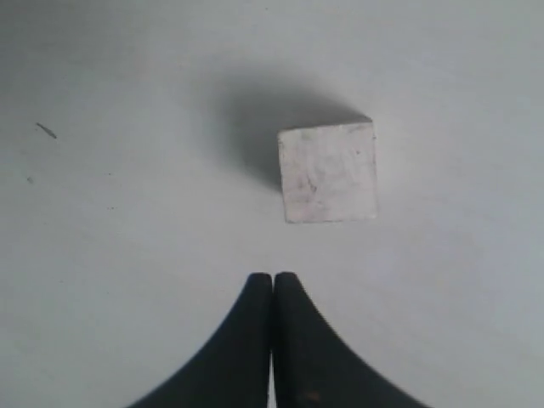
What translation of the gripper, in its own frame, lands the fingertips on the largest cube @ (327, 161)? right by 2.4 cm; up by 2.3 cm; forward by 5.9 cm
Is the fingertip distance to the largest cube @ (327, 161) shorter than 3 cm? no
